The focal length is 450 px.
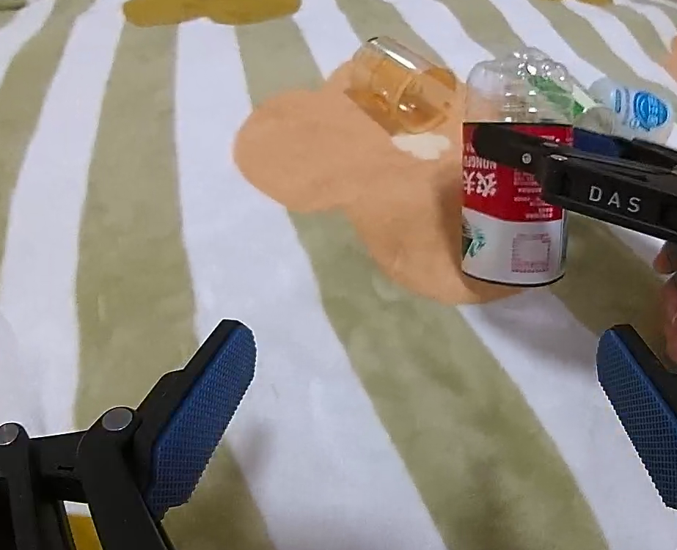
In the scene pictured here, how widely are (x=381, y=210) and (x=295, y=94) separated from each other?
15.9 centimetres

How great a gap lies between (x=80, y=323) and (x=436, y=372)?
0.191m

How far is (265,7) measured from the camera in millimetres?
483

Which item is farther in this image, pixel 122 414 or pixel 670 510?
pixel 670 510

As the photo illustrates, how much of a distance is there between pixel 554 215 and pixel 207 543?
0.228 m

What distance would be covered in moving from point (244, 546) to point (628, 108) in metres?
0.417

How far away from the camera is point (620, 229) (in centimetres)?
28.3

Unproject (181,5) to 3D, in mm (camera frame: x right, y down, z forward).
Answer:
(-216, -323, 477)

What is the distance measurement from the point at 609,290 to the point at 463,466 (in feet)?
0.499

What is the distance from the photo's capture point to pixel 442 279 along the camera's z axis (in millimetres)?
255

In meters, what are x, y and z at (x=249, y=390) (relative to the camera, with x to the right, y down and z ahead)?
(-0.043, 0.054, 0.206)

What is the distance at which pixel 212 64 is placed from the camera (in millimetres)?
399

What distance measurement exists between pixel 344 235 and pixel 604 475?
7.80 inches

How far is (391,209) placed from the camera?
289 mm

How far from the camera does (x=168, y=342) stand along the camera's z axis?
0.218 m

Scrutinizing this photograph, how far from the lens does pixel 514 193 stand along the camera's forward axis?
213 millimetres

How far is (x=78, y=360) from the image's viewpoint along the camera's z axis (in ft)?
0.674

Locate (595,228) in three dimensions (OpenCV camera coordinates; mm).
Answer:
(181, -30, 284)

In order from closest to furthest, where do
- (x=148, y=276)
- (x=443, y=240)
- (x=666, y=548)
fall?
1. (x=666, y=548)
2. (x=148, y=276)
3. (x=443, y=240)

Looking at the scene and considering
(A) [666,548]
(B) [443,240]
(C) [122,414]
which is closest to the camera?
(C) [122,414]

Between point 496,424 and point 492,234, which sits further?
point 492,234

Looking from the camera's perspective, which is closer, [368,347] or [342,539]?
[342,539]

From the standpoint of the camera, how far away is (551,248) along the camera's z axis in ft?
0.728
